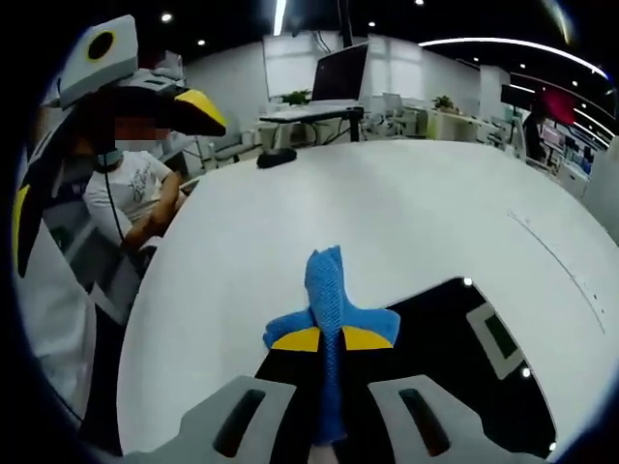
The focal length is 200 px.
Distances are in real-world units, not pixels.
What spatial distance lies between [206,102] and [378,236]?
208 millimetres

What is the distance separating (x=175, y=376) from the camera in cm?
10.6

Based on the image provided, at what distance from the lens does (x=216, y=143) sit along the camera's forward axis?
2.28 metres

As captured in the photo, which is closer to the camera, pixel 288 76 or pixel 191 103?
pixel 191 103

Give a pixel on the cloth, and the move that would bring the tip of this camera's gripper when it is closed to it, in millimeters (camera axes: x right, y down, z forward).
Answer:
(327,285), offset (-8, -25, -4)

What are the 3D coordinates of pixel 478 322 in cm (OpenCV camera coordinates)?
(12.9, 7.0, 12.0)

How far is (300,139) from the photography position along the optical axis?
301.1cm

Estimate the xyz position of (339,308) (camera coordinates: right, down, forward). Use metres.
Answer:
(0.011, 0.043, 0.115)

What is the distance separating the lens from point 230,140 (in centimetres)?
239.2

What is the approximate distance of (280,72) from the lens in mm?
3265

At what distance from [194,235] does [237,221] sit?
0.07m

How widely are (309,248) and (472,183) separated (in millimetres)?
360

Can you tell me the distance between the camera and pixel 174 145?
207.1 cm

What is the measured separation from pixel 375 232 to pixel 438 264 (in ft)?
0.27

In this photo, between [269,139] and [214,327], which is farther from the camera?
[269,139]

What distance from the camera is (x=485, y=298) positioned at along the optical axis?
0.14 m

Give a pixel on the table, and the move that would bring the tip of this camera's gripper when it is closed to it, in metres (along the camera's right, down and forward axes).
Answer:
(251, 232), offset (-0.101, -0.061, 0.124)

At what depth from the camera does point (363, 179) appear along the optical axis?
1.146 ft

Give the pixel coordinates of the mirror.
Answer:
(455, 358)

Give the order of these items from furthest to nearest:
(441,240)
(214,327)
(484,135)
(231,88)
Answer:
(231,88) → (484,135) → (441,240) → (214,327)
